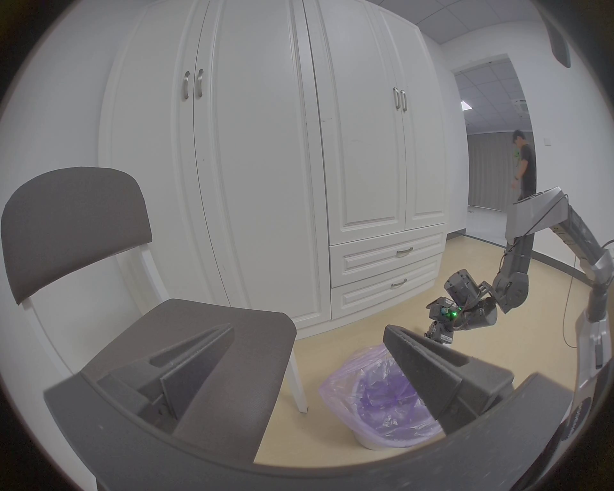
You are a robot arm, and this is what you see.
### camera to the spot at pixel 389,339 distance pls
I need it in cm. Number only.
7.9

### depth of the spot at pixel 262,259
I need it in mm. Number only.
554

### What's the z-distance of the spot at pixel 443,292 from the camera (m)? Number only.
0.875

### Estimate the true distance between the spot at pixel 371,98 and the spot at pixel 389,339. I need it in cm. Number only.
77.7

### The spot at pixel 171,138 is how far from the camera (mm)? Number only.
355

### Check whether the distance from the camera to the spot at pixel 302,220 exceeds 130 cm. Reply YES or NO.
NO.

